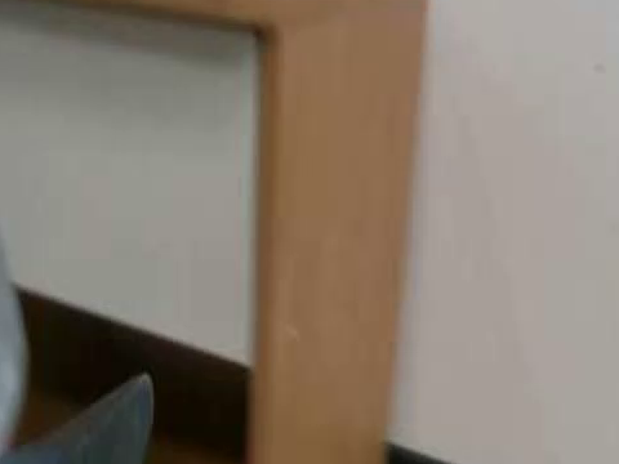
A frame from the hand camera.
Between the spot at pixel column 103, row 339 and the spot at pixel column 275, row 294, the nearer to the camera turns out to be the spot at pixel column 275, row 294.
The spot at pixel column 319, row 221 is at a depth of 0.425 meters.
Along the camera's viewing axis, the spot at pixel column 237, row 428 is 0.732 meters out.
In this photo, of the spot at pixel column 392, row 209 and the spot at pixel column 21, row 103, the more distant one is the spot at pixel column 392, row 209.
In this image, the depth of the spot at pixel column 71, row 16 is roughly 0.387 meters.
